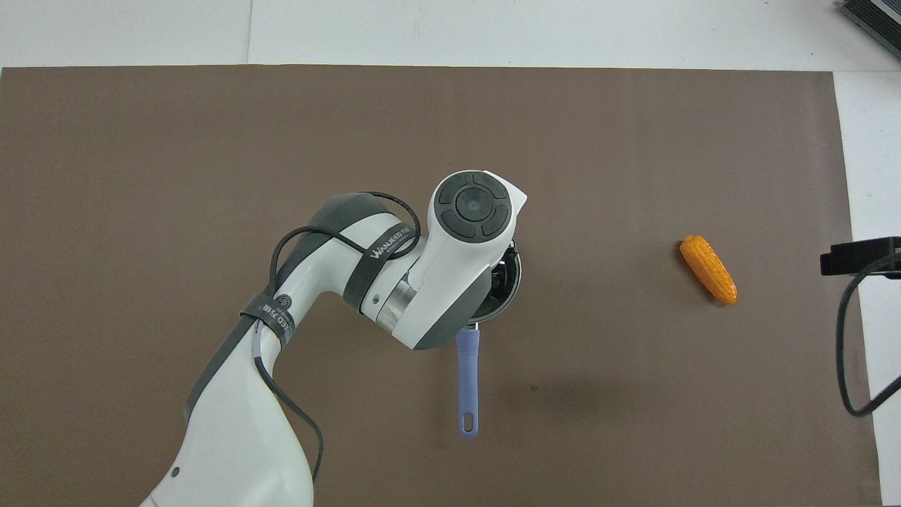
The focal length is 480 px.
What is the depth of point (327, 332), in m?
0.86
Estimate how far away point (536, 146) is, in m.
0.91
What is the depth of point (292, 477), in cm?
35.6
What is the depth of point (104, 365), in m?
0.84
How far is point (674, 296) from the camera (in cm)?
87.4
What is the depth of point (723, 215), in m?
0.90
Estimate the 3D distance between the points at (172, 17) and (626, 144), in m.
0.92
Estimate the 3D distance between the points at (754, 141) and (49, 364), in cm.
134.8
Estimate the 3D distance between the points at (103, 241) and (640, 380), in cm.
99.8
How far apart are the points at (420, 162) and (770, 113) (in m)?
0.68
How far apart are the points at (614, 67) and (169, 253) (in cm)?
90.5
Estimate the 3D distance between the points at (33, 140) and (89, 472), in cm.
61.2
